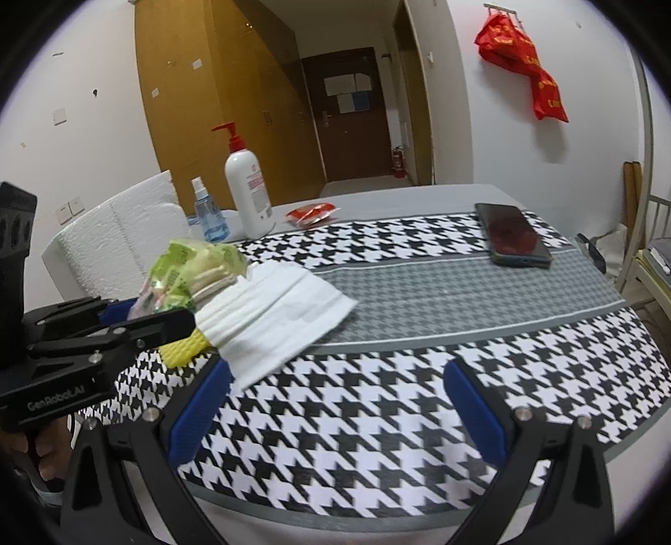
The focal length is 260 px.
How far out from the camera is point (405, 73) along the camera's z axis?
1851 mm

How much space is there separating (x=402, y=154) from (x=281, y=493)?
12.417 feet

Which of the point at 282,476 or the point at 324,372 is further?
the point at 324,372

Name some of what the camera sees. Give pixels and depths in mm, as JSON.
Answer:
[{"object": "houndstooth cloth", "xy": [357, 415], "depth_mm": 144}]

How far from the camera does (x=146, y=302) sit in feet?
0.409

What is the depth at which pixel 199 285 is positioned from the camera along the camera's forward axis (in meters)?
0.138

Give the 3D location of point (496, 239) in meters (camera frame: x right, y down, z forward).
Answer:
(0.186, -0.053, 0.253)

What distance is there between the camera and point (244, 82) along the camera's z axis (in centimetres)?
128.3

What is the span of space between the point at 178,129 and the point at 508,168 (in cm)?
189.1

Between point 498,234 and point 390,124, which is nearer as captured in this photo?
point 498,234

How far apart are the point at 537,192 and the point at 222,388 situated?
1600mm

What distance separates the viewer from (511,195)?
3.560 ft

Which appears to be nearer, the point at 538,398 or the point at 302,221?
the point at 538,398

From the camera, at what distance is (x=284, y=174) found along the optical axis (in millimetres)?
2052

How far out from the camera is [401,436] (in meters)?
0.126

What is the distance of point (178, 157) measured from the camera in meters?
1.248

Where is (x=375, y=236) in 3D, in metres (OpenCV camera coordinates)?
(0.052, -0.064, 0.332)

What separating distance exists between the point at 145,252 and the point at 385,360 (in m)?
0.274
